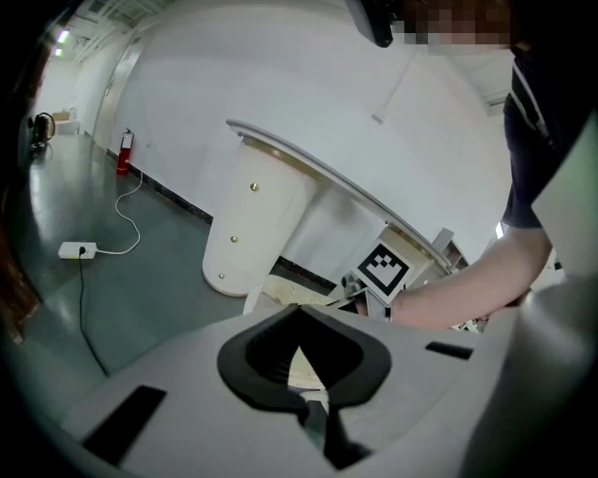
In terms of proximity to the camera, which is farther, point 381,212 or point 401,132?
point 401,132

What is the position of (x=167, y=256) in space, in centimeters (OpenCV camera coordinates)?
(-78.1, 10.7, 67.0)

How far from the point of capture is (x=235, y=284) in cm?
67.3

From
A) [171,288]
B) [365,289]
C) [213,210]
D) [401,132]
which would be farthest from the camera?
[213,210]

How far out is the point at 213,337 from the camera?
61mm

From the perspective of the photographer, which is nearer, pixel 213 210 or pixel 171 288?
pixel 171 288

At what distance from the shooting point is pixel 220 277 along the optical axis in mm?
641

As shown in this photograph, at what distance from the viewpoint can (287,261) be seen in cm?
114.4

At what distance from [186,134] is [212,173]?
443mm

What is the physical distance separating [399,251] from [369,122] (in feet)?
2.778

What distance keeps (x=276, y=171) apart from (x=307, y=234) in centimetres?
65.0

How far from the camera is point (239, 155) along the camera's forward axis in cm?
44.8

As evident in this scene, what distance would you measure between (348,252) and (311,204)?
47.1 cm

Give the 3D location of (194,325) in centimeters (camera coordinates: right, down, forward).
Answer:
(-46.9, 39.1, 49.9)

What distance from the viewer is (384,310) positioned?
143 millimetres

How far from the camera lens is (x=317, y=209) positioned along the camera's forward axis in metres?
0.967

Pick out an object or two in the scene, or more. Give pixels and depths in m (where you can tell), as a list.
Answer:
- red extinguisher (122,152)
- white round pedestal (252,223): 0.520 m
- cable (78,249)

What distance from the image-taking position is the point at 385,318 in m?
0.138
